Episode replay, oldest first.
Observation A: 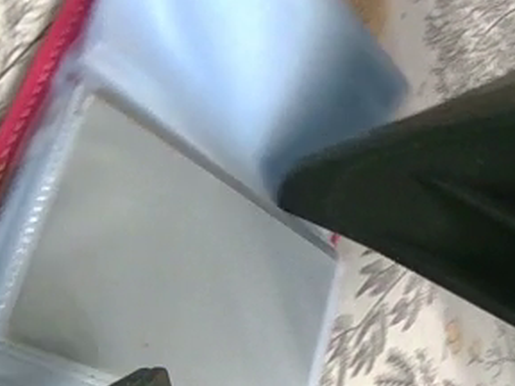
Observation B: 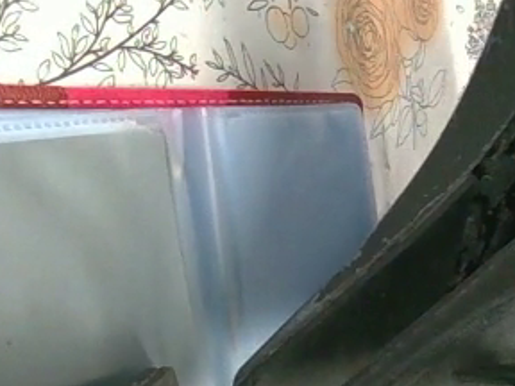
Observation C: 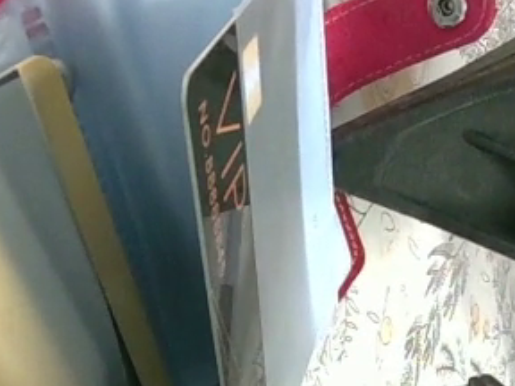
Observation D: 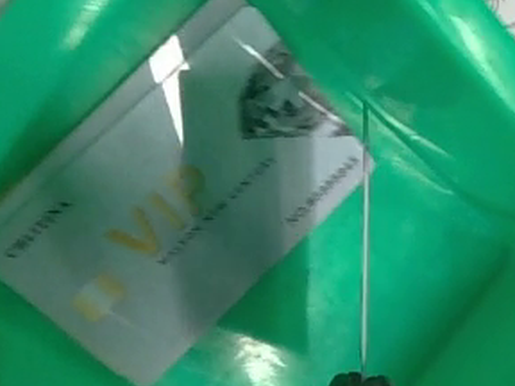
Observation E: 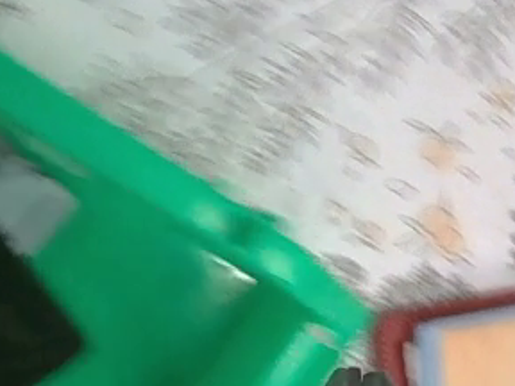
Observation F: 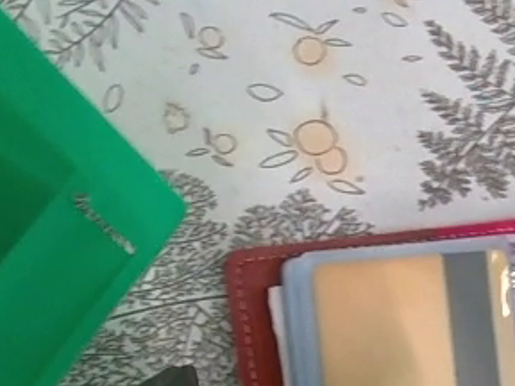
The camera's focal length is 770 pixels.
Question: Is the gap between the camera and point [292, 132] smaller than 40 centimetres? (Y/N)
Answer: Y

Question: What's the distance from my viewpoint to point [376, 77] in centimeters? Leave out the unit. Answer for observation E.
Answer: 25.8

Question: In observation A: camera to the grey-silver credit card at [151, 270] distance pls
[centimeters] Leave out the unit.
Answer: 17.2

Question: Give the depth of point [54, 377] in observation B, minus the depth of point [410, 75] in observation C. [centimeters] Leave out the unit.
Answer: -10.8

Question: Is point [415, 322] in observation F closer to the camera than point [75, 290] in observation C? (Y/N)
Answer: N

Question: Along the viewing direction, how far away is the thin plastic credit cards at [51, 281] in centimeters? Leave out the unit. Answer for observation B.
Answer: 14.4

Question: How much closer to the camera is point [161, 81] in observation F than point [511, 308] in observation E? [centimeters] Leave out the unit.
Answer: 5.1

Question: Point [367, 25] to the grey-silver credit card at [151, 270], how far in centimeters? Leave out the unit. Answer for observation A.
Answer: 12.6

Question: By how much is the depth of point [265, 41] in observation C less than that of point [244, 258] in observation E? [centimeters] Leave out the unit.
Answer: 5.7

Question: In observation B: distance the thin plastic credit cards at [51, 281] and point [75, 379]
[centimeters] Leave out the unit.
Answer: 1.9

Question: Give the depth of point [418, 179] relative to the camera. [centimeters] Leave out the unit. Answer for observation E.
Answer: 26.2

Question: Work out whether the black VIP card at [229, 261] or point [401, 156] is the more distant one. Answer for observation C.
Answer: point [401, 156]

